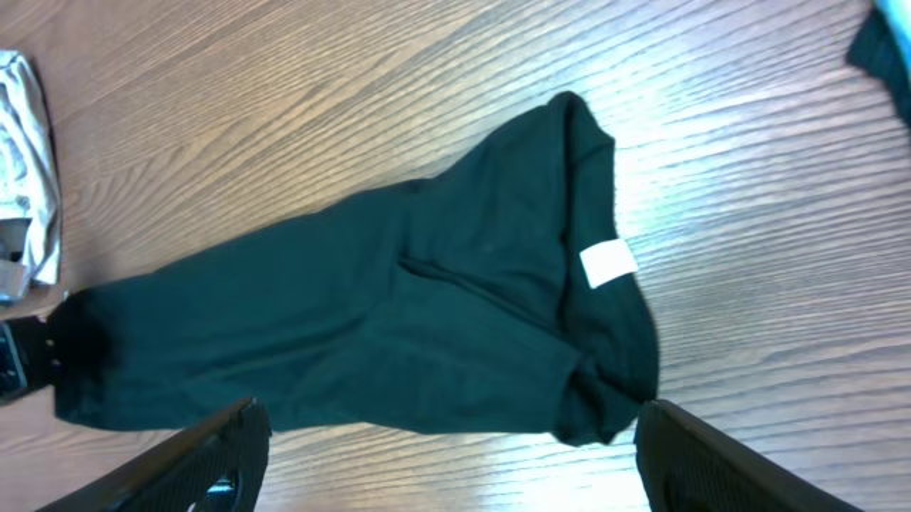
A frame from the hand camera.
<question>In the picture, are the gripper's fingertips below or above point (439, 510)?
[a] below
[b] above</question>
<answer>b</answer>
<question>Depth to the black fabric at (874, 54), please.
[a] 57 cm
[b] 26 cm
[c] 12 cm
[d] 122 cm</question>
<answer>b</answer>
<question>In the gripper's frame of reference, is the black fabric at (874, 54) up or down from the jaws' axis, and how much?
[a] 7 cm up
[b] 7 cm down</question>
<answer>a</answer>
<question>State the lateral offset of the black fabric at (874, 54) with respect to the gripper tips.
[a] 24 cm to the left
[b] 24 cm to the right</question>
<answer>b</answer>
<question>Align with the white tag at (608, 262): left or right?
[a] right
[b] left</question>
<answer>a</answer>
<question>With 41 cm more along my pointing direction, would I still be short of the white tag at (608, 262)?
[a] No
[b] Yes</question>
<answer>a</answer>
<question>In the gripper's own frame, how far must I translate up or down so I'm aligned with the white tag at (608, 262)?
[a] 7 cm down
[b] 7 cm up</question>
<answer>a</answer>
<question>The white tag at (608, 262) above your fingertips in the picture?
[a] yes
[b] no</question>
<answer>a</answer>
